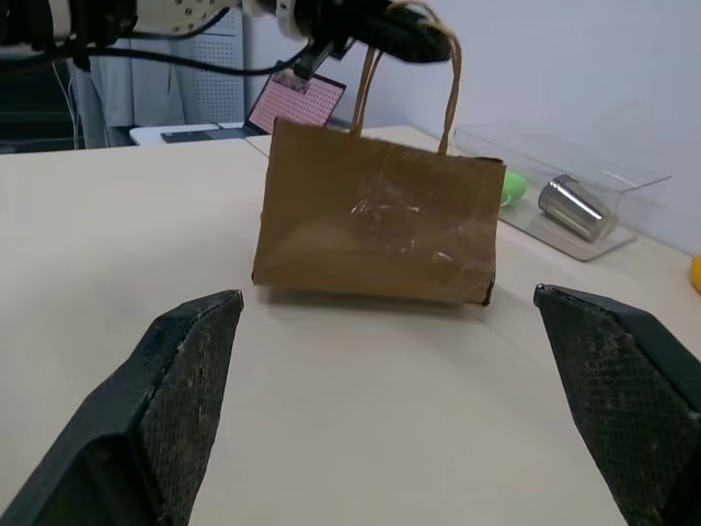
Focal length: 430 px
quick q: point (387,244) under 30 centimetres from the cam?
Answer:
no
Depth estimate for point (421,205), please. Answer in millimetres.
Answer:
That's 372 millimetres.
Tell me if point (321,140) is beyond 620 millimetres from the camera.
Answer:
no
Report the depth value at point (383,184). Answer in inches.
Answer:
Its depth is about 14.4 inches.
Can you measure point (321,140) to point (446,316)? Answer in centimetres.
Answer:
approx 19.4 centimetres
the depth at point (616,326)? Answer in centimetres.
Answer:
That's 7.3 centimetres.
